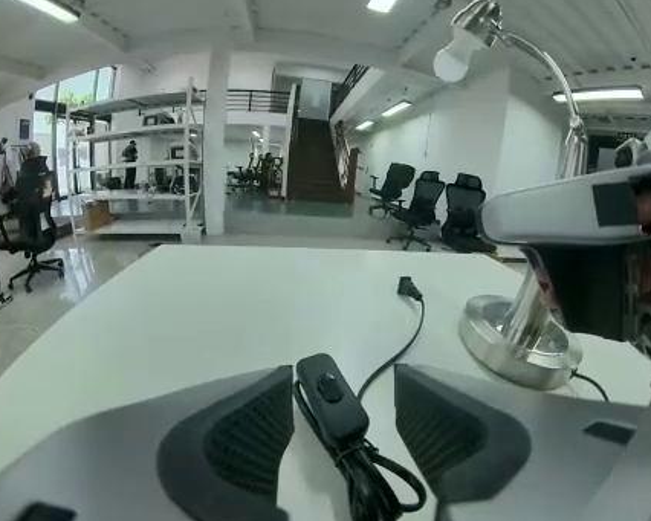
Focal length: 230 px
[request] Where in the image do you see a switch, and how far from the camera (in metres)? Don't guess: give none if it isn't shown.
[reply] (332,396), 0.12 m
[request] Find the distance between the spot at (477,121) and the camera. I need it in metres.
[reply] 2.57
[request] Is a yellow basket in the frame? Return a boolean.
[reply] false
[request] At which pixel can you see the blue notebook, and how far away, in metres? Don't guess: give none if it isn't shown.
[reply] none
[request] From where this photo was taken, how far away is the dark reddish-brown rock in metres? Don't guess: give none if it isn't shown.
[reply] none
